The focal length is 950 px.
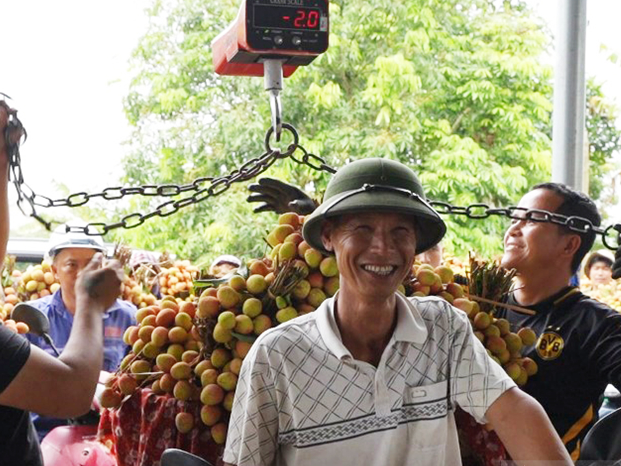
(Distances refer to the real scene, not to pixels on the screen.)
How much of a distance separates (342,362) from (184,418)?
2.25ft

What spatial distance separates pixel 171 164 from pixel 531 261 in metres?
9.17

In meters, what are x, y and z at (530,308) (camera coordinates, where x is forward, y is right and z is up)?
(3.05, 0.70, -0.24)

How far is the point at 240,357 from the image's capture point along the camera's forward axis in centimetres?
258

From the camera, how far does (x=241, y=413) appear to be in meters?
2.02

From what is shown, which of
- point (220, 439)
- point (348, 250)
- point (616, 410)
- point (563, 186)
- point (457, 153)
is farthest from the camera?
point (457, 153)

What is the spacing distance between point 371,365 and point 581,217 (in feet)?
3.97

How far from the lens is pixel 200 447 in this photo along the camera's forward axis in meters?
2.56

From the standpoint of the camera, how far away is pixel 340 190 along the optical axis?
2141mm

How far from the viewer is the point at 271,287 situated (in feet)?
8.75

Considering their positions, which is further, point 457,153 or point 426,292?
point 457,153

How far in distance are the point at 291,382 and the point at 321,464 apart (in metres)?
0.18

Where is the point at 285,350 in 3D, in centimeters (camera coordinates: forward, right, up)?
(205, -5, -25)

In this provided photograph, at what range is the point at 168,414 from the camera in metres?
2.59

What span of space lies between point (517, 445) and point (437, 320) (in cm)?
32

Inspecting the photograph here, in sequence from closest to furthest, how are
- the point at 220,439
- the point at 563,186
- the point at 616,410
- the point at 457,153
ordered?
the point at 616,410 → the point at 220,439 → the point at 563,186 → the point at 457,153

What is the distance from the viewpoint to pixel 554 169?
4212 mm

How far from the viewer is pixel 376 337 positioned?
6.94 feet

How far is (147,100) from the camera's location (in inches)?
468

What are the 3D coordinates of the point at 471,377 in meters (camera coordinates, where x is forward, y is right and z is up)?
(2.08, 0.35, -0.32)

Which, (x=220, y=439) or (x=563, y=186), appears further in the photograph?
(x=563, y=186)

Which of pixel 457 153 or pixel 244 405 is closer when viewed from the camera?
pixel 244 405

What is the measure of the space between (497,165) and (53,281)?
21.9 ft
